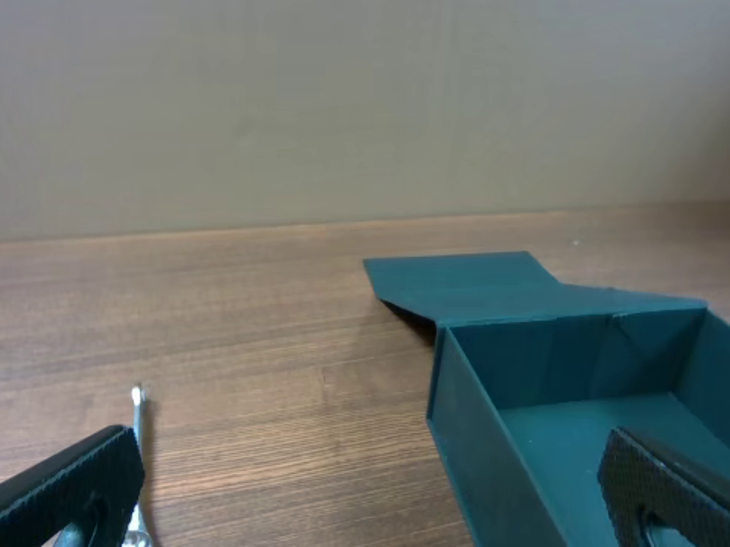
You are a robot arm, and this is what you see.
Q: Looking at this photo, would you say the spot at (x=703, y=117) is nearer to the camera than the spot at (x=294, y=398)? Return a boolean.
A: false
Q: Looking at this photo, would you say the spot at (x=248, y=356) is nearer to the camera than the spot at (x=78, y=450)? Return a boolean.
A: false
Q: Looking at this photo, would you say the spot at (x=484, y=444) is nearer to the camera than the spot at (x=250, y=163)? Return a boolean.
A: true
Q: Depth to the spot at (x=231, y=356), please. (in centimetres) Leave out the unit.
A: 39.5
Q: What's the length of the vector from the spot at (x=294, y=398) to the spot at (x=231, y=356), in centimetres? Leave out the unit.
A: 7.2
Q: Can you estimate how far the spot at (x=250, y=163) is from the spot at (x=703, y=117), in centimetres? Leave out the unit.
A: 64.1
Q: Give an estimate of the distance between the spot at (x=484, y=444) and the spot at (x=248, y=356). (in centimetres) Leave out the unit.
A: 21.2
